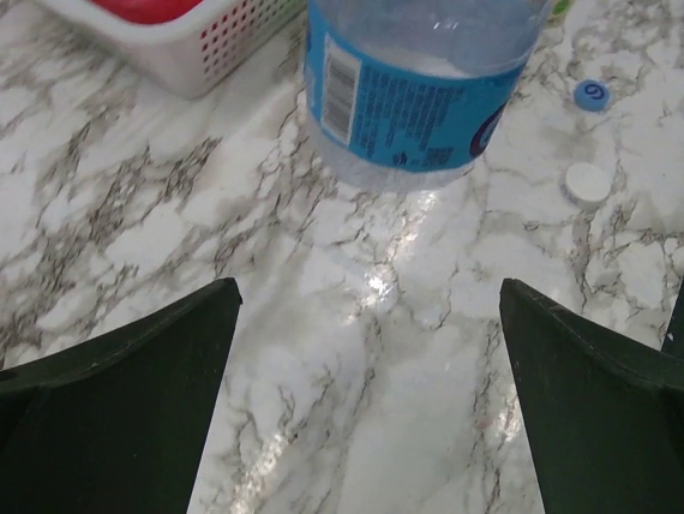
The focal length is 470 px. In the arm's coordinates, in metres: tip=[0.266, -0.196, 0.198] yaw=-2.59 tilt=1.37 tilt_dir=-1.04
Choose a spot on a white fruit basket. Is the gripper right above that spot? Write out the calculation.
White fruit basket: pixel (204, 52)
Where the gripper would land: (357, 392)
Gap right in the image ≈ -0.122 m
Gap up in the image ≈ 0.230 m
Image right, in the arm's axes = (cos(yaw), sin(yaw)) = (cos(-2.59), sin(-2.59)) = (-0.852, -0.524)
Image up, in the arm's axes = (-sin(yaw), cos(yaw)) = (0.524, -0.852)
Move = gap right × image right + gap up × image up = -0.122 × (-0.852, -0.524) + 0.230 × (0.524, -0.852) = (0.224, -0.132) m
Goal = tip + move = (0.266, -0.196) + (0.224, -0.132) = (0.490, -0.328) m
Distance to move = √(0.224² + (-0.132)²) = 0.260 m
Lined up (within 0.02 m)? 0.260 ≥ 0.02, so no
